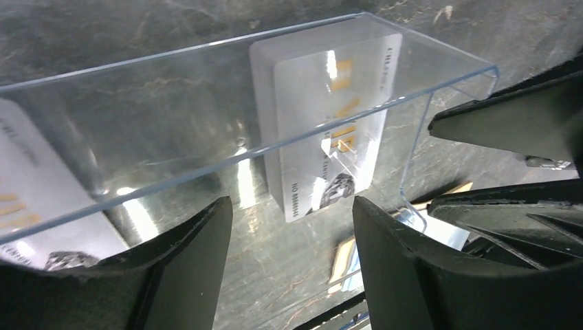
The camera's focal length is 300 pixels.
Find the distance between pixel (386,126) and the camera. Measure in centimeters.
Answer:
18.5
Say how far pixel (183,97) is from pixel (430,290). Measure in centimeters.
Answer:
10.2
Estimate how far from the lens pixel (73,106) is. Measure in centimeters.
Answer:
9.8
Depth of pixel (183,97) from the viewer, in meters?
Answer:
0.114
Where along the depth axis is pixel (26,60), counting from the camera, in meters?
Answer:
0.085
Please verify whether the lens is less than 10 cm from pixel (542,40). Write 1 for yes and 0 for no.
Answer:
0
